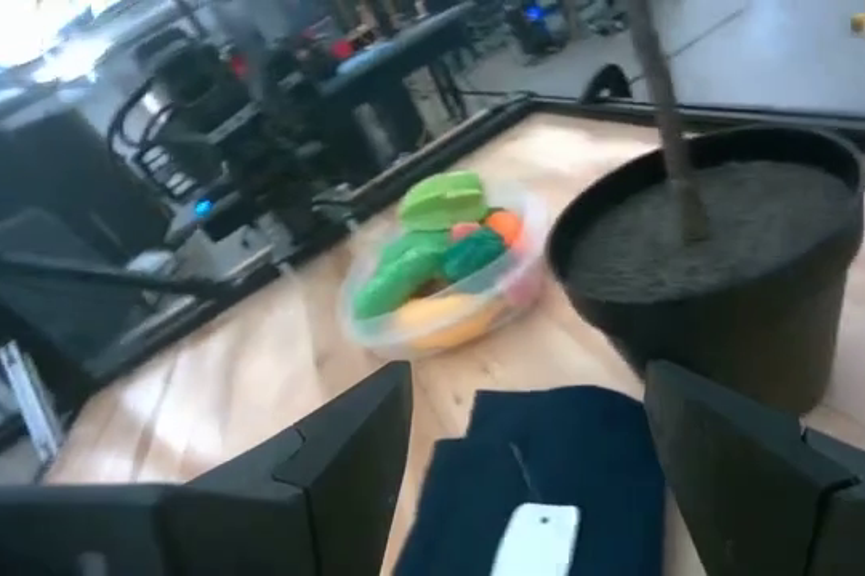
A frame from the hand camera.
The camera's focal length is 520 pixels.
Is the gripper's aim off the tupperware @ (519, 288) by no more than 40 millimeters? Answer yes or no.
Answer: no
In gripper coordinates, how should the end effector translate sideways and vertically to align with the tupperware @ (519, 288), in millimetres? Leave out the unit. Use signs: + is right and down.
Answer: (+15, +69)
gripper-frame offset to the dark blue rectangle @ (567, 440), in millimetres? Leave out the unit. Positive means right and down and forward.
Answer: (+30, +96, +110)
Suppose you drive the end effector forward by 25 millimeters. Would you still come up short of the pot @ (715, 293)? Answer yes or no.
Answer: yes
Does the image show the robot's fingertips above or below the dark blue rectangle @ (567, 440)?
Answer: above
